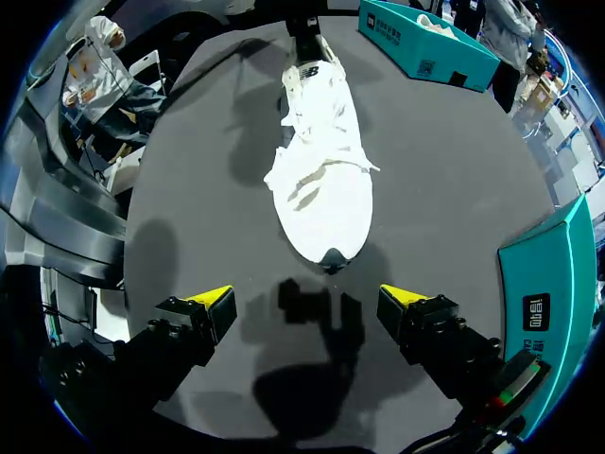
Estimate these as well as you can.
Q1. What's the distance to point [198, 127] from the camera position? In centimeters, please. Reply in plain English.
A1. It's about 31.7 cm away.

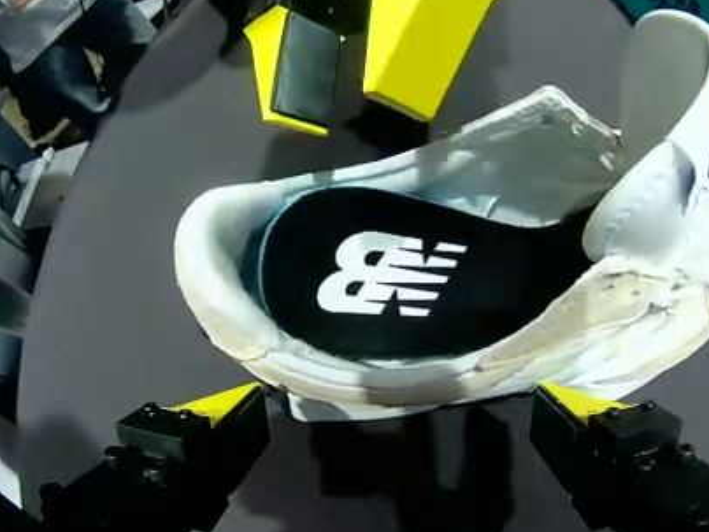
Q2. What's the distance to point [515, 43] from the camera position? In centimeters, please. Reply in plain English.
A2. It's about 27.5 cm away.

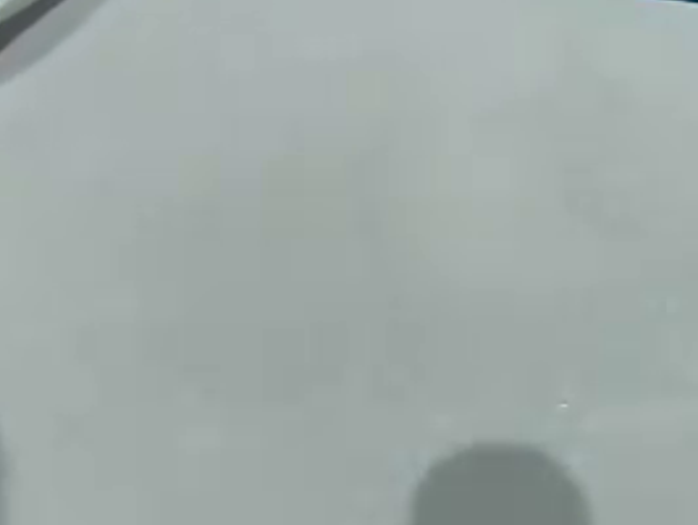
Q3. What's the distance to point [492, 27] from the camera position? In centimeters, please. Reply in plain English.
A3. It's about 36.2 cm away.

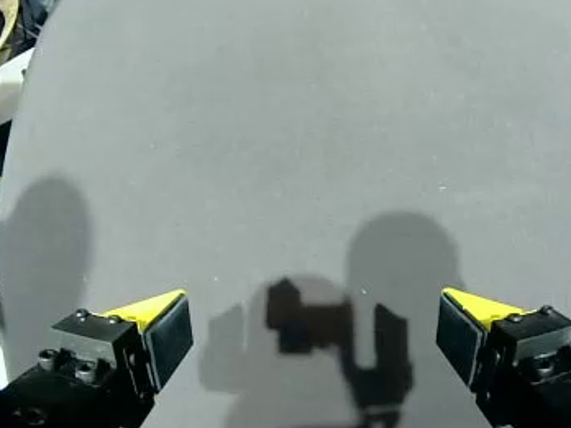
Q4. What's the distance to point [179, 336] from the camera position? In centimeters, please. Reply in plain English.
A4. It's about 10.9 cm away.

